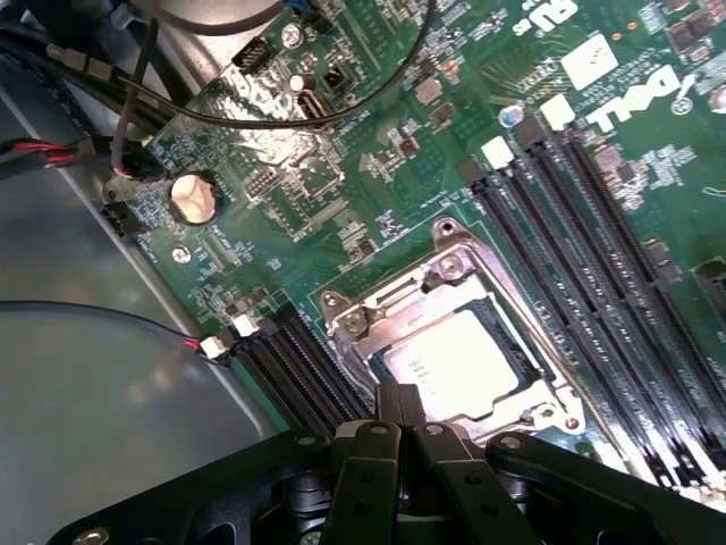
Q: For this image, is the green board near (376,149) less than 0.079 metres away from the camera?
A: Nope
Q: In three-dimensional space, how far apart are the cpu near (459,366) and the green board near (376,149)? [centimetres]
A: 8.9 centimetres
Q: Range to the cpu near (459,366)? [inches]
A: 6.9 inches
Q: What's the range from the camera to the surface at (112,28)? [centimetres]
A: 18.8 centimetres
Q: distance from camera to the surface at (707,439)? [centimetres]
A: 16.6 centimetres
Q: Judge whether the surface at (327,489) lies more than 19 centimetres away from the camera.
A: Nope
